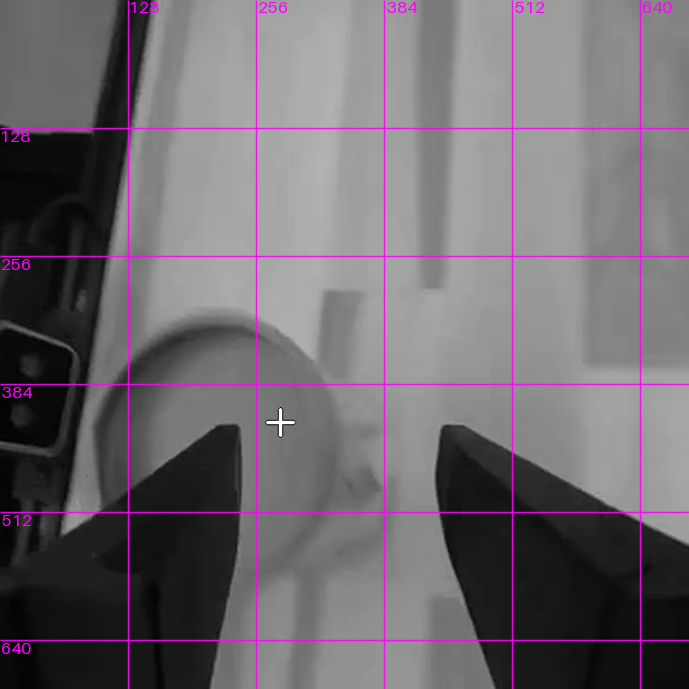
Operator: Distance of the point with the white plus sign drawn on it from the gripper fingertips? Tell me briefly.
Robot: 0.029 m, roughly.
